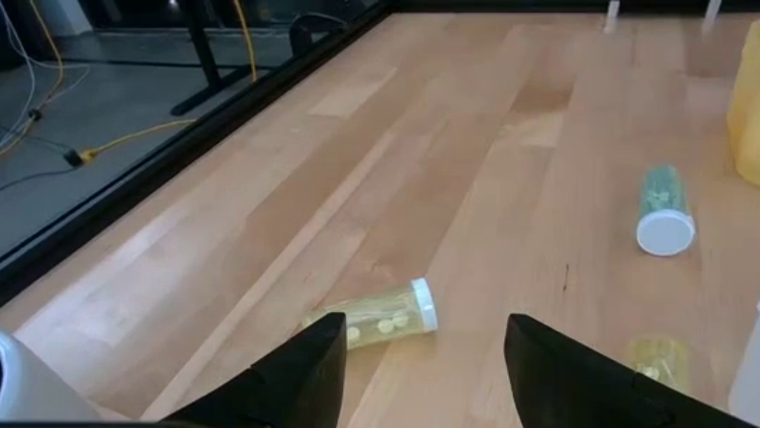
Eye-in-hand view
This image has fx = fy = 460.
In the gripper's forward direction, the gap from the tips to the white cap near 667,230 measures 145 mm.
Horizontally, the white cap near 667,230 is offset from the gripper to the right.
